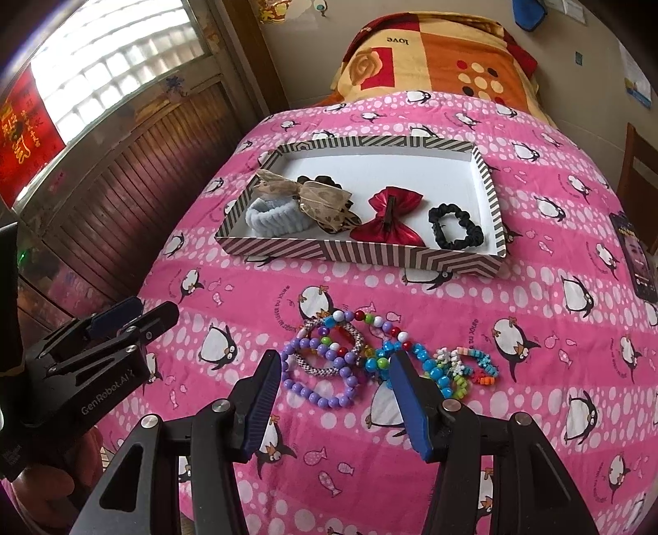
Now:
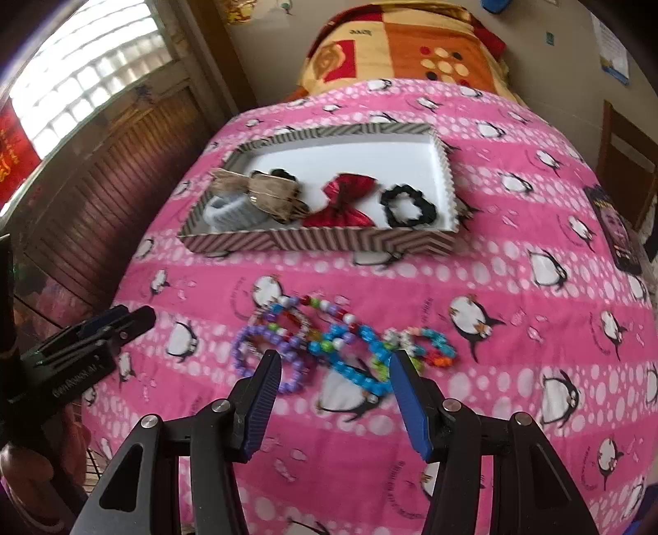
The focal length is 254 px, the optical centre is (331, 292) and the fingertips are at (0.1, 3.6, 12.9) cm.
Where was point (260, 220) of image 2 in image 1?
[305, 227]
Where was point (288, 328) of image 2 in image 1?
[340, 343]
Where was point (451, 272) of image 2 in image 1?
[495, 295]
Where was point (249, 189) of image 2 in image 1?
[299, 195]
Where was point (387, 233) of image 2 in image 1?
[440, 254]
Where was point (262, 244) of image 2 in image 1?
[309, 253]
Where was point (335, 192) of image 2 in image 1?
[383, 205]
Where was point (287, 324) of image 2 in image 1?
[339, 338]
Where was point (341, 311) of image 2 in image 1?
[394, 328]
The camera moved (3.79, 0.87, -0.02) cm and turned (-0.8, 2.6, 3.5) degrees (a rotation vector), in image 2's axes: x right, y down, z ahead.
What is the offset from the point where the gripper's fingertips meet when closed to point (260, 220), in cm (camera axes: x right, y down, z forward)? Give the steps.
Same point in image 1: (305, 227)
Lens distortion: too large to triangulate
Estimated depth ~ 30.0 cm
Right of the camera ~ -8.8 cm
Down from the camera ~ -9.0 cm
From the fingertips = (right, down, depth) - fingertips = (-8.8, -9.0, 30.0) - (0.1, 3.6, 12.9) = (-8.9, -12.6, 17.1) cm
If I closed now, would that point be between the fingertips? no
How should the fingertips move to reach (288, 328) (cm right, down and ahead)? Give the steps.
Same point in image 1: (340, 343)
Lens distortion: small
Without the rotation = (340, 343) rotated by (0.8, -2.6, -3.5) degrees = (331, 339)
Parallax in x = 331 - 288 = 43 px
Pixels from centre = 331 - 331 = 0 px
Depth = (focal length * move right - pixels from centre * move ahead) / parallax = (254 * 3.79 - 0 * (-0.02)) / 43 = (962.66 - 0) / 43 = 962.66 / 43 = 22.4 cm
Right of the camera ~ -3.9 cm
Down from the camera ~ 3.3 cm
From the fingertips = (right, down, depth) - fingertips = (-3.9, 3.3, 22.4) - (0.1, 3.6, 12.9) = (-4.0, -0.3, 9.5) cm
If I closed now, would that point be between the fingertips? no
